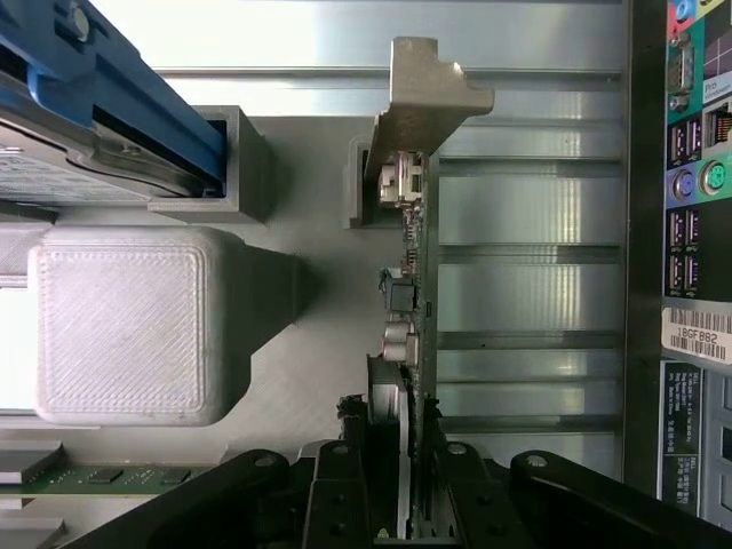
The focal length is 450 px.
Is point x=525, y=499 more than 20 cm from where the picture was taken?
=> No
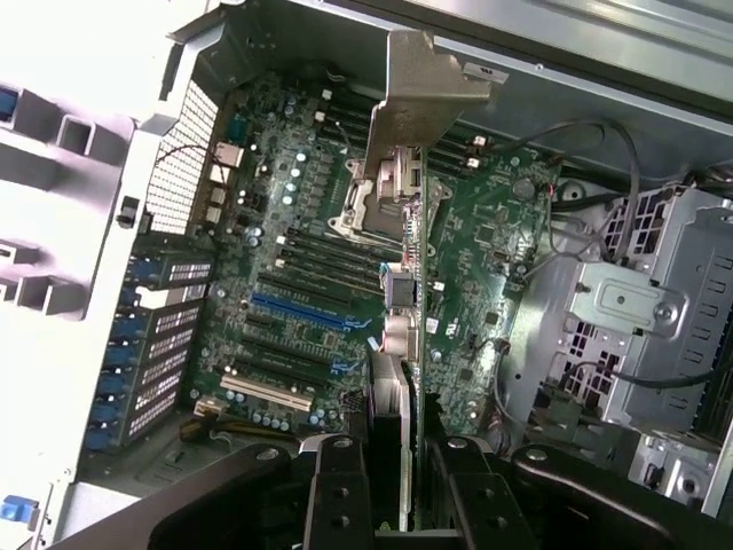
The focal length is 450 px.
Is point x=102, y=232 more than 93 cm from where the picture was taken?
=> No
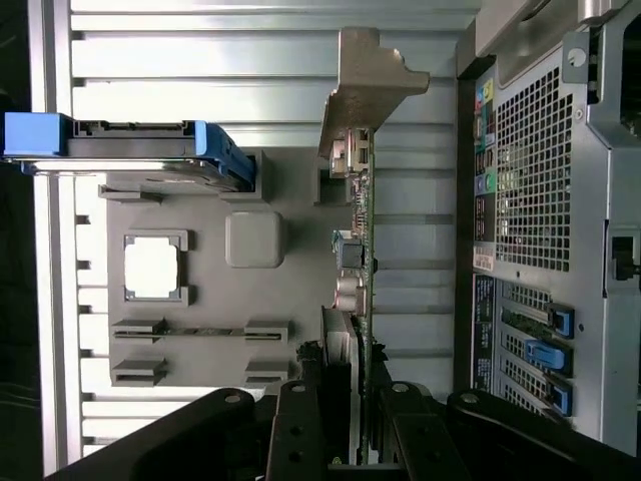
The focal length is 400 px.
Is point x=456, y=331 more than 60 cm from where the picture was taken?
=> No
